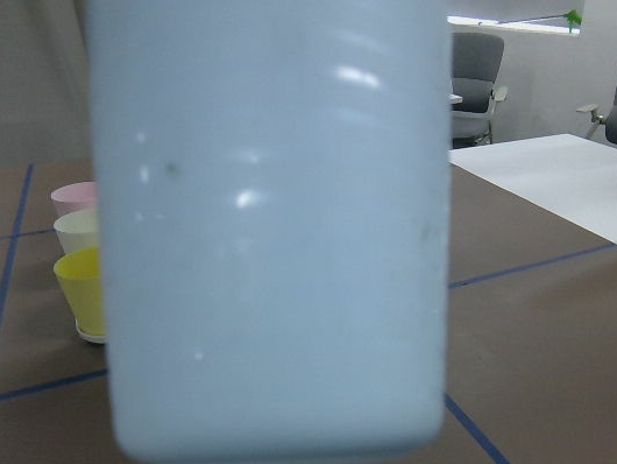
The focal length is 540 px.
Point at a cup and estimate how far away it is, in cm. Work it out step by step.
Pixel: (76, 268)
Edges: (75, 252), (83, 338)
Span in pixels = sqrt((83 - 75)^2 + (338 - 252)^2) = 86 px
True span ≈ 9.3 cm
Distance from the camera = focal length * true span / span in pixels = 540 * 9.3 / 86 = 58.4 cm
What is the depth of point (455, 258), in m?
0.744
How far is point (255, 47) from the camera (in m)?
0.094
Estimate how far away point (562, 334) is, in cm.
58.3
